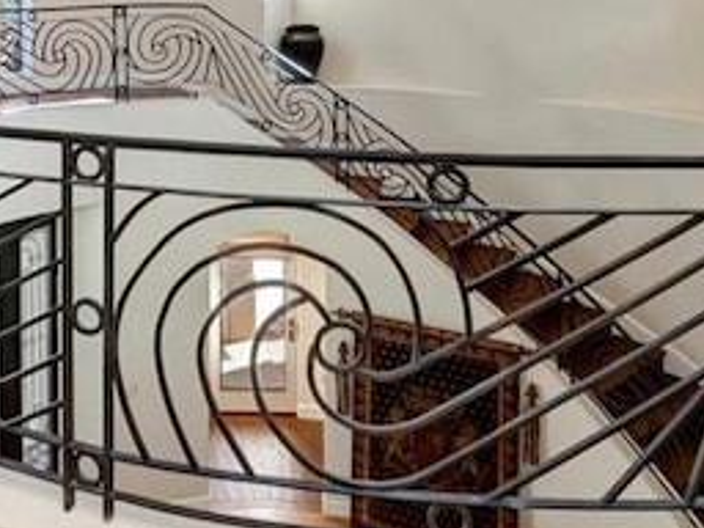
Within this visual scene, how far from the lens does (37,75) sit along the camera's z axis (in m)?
10.0

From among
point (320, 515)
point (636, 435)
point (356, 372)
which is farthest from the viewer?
point (320, 515)

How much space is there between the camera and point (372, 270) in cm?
891

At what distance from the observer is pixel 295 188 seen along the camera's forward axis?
8911 mm

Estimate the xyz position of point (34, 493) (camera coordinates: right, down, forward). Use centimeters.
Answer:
(-74, 54, 237)

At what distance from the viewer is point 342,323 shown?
2279mm

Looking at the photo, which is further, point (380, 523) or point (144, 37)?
point (144, 37)

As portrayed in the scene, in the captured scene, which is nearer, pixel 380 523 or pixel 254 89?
pixel 380 523

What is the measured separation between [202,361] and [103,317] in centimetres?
29

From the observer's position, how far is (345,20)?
37.4 feet

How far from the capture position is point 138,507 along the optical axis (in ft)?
7.66

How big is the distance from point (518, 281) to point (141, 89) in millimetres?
3702

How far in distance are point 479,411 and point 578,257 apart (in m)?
2.41

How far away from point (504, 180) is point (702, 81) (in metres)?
1.96

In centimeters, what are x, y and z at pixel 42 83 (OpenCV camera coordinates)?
(-317, -184, 1013)

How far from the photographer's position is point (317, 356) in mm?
2250

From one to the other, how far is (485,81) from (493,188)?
44.6 inches

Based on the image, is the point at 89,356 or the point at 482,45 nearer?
the point at 89,356

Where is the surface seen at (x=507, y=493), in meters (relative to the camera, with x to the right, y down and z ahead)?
(0.30, 0.46, 2.25)

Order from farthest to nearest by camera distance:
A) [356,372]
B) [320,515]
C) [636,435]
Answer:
[320,515]
[636,435]
[356,372]

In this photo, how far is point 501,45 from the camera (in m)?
10.7

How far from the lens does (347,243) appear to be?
8.95m

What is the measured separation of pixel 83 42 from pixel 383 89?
325 cm
